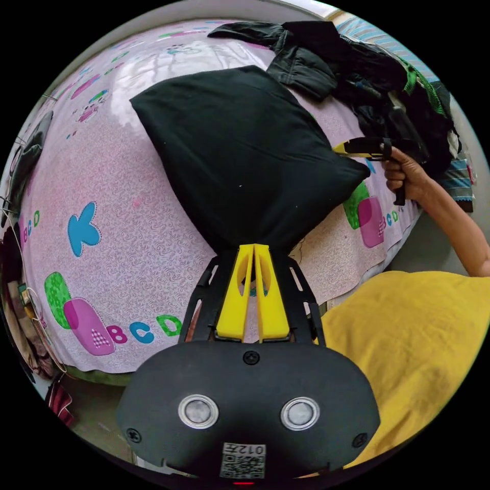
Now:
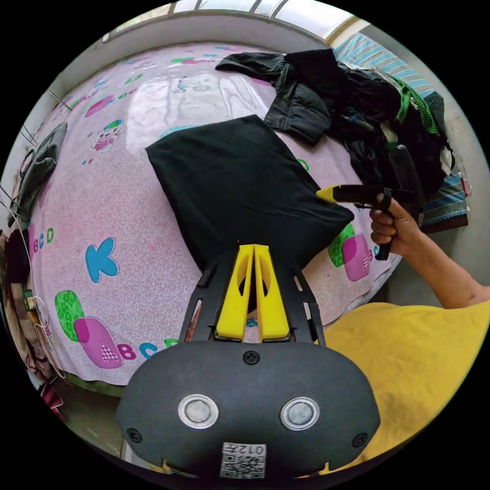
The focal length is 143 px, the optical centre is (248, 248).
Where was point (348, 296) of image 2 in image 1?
[364, 264]
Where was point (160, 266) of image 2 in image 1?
[145, 226]
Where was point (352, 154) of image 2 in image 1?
[360, 118]
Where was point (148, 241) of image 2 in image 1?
[132, 198]
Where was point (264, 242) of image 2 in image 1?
[272, 186]
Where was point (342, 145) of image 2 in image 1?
[349, 108]
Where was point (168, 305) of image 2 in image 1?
[158, 273]
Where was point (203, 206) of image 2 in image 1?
[196, 145]
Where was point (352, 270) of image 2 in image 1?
[368, 236]
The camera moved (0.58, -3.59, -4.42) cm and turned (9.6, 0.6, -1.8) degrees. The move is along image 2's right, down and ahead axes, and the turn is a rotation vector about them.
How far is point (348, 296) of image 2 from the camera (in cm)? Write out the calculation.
Same point in image 1: (364, 264)
Lens distortion: too large to triangulate
Depth by eye: about 30.5 cm
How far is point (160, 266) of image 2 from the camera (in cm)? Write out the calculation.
Same point in image 1: (145, 226)
Lens distortion: too large to triangulate
Depth by eye: about 20.8 cm
